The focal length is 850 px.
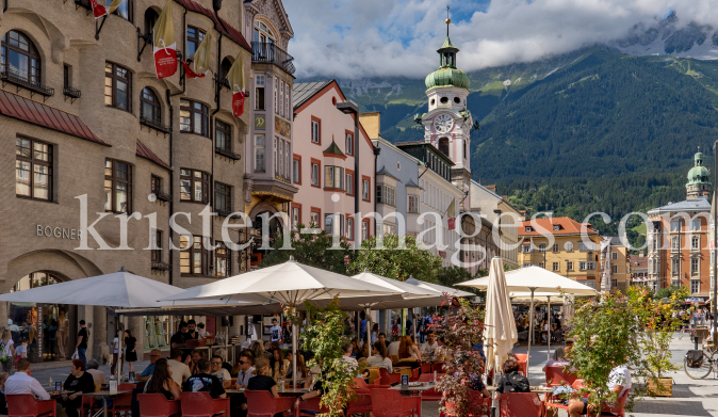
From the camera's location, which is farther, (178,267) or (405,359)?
(178,267)

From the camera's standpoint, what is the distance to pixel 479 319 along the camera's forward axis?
1434 cm

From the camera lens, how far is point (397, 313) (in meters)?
50.9

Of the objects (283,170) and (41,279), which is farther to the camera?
(283,170)

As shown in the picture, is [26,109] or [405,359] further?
[26,109]

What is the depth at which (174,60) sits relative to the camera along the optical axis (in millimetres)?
33109

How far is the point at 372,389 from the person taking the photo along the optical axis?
532 inches

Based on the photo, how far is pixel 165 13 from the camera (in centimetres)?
3289

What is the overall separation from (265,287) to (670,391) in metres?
11.1

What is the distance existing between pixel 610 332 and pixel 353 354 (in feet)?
32.5

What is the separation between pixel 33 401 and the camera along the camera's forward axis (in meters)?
13.1

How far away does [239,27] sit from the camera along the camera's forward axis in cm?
4323

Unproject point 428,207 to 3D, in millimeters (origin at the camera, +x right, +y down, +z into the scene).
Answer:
(6473, -92, 78701)

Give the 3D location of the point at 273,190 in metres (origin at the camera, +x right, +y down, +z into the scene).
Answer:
(-4.43, -0.93, 44.41)

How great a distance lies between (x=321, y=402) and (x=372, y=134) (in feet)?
186

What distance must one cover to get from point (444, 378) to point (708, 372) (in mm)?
15421

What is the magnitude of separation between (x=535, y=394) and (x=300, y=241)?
26.1 metres

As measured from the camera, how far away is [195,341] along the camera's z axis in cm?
2436

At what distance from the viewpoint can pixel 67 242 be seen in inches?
1176

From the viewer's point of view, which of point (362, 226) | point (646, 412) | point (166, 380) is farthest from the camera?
point (362, 226)

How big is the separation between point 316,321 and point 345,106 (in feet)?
126

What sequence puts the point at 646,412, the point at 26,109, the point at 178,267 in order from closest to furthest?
1. the point at 646,412
2. the point at 26,109
3. the point at 178,267

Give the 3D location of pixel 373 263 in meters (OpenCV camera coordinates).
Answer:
(0.66, 2.50, 38.36)
